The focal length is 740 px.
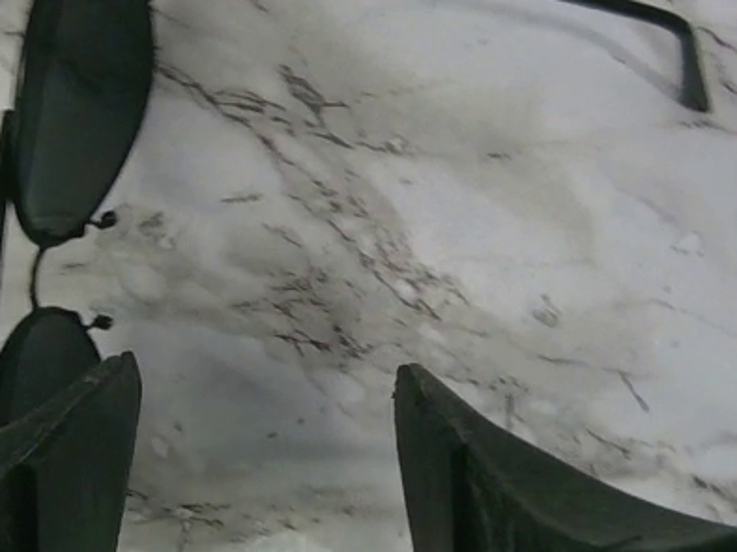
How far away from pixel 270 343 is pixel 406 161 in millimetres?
55

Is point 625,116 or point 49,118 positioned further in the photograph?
point 625,116

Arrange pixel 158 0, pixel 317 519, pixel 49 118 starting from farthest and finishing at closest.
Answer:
pixel 317 519
pixel 158 0
pixel 49 118

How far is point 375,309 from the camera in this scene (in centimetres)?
18.3

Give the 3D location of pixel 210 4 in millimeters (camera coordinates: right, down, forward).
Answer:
(-37, -63, 168)

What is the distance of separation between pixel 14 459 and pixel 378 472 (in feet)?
0.372

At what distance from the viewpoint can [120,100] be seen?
14.4cm

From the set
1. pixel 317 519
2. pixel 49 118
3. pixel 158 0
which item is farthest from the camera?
pixel 317 519

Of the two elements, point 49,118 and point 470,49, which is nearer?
point 49,118

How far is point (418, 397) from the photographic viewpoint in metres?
0.121

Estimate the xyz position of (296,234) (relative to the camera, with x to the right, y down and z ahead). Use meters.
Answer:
(-0.018, -0.010, 0.177)

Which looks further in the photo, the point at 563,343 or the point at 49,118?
the point at 563,343

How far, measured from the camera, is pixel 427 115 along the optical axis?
18.0cm

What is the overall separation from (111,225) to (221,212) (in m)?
0.026

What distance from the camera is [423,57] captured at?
17.8 centimetres

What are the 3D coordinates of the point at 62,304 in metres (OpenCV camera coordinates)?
(-0.073, 0.007, 0.169)

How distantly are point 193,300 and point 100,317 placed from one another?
2.3cm

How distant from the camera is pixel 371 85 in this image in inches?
6.94

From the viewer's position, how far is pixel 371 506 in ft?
0.620

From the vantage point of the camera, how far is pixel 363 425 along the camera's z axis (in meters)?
0.186

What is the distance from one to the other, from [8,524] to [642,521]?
6.7 cm

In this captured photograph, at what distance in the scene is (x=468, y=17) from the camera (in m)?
0.179

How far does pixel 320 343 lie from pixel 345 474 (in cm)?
3.5
